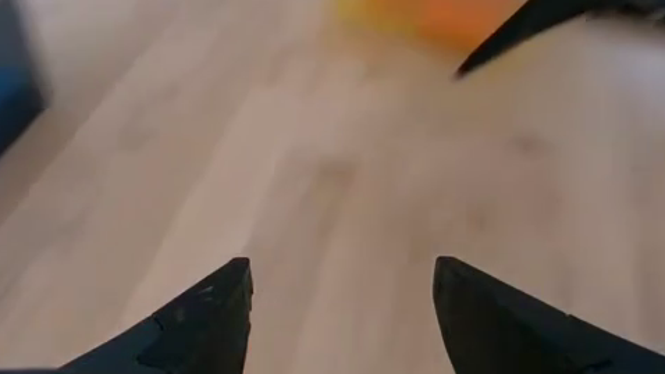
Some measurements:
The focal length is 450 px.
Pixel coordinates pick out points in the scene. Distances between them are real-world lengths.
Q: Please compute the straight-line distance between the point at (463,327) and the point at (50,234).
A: 25cm.
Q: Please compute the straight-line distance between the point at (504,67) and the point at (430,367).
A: 27cm.
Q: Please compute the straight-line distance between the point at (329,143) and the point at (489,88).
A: 15cm.
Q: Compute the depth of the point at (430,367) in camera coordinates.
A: 23cm.
